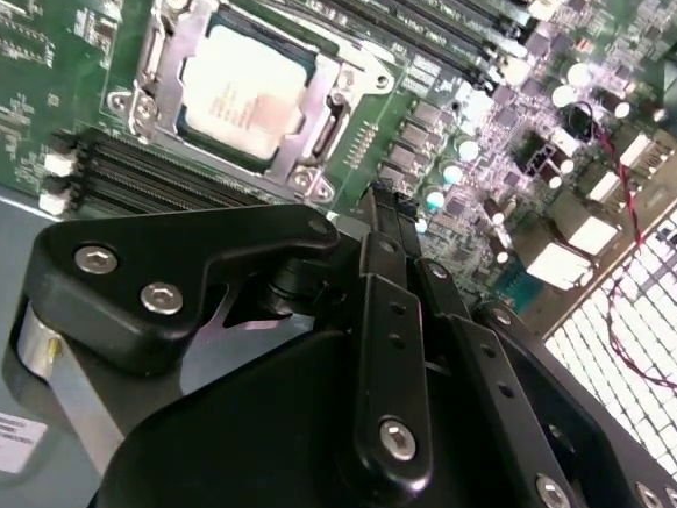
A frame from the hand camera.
Question: What distance is there between the cpu cover at (348, 81) and pixel (335, 95) in centimetres? Digits only.
Answer: 0.8

Question: Is the cpu cover at (348, 81) less than 10 centimetres out from the lens? True or false?
Answer: False.

Question: I need to know which of pixel (553, 209) and pixel (660, 35) is farther from the camera.
Answer: pixel (553, 209)

